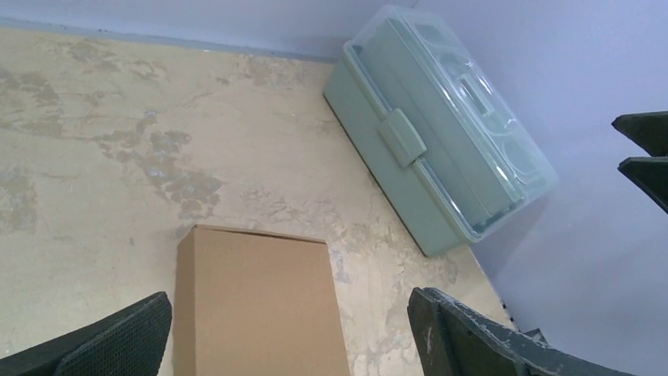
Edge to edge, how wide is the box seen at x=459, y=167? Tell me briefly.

Close to 26.2 centimetres.

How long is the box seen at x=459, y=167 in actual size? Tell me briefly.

Maybe 40.7 centimetres.

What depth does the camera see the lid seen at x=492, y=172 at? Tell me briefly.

Roughly 60.8 centimetres.

